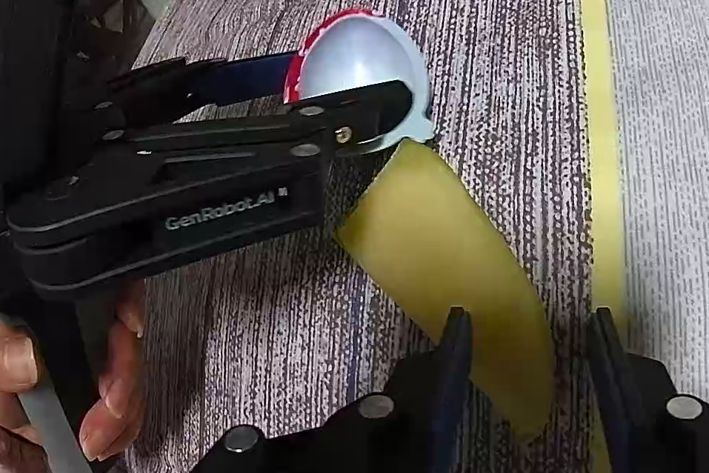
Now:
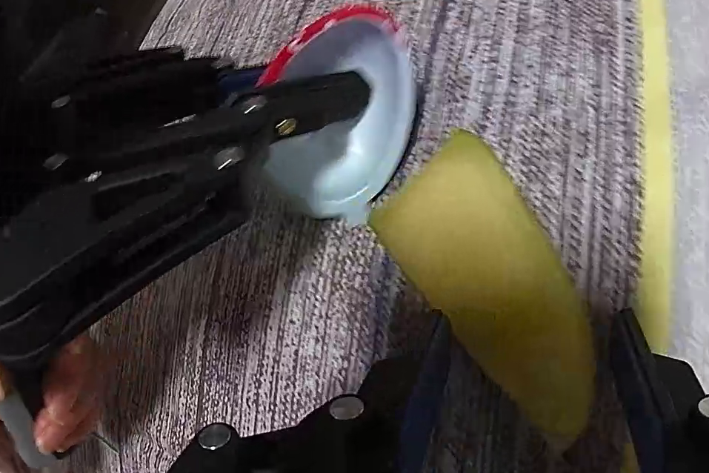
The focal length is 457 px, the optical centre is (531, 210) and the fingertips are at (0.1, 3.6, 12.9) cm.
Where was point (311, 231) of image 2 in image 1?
[291, 248]
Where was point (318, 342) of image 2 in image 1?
[304, 350]
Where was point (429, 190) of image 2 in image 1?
[389, 200]
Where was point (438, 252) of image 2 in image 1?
[401, 257]
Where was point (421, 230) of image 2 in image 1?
[384, 239]
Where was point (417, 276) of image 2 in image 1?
[384, 281]
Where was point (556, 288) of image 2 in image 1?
[515, 282]
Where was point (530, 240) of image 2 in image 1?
[487, 240]
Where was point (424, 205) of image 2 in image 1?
[386, 215]
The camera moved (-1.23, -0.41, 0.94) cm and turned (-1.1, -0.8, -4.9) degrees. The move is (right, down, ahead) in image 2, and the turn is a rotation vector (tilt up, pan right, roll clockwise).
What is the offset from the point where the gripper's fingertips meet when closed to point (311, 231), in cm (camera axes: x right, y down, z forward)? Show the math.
Same point in image 1: (291, 248)
Lens distortion: too large to triangulate
Depth ≈ 15.6 cm
Right of the camera ≈ -8.2 cm
Down from the camera ≈ 0.8 cm
Offset = (right, down, depth) − fingertips = (-8.2, 0.8, 15.6) − (0.1, 3.6, 12.9) = (-8.3, -2.8, 2.7) cm
Would closing now pinch that exact spot? no
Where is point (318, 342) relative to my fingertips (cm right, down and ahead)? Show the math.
Same point in image 1: (304, 350)
Lens distortion: noticeable, but triangulation still works here
With the camera's turn undone = (304, 350) rotated by (1.1, 0.8, 4.9) degrees = (302, 320)
Disparity in y = 320 − 342 = -22 px
Pixels from centre = 320 − 210 = 110 px
Depth = (focal length × move down − pixels from centre × move ahead) ÷ disparity = (457 × (-0.41) − 110 × 0.94) ÷ (-22) = (-187.37 − 103.4) ÷ (-22) = -290.77 ÷ (-22) = 13.2 cm
Right of the camera ≈ -6.9 cm
Down from the camera ≈ 4.3 cm
Offset = (right, down, depth) − fingertips = (-6.9, 4.3, 13.2) − (0.1, 3.6, 12.9) = (-7.0, 0.7, 0.3) cm
Would closing now pinch that exact spot? no
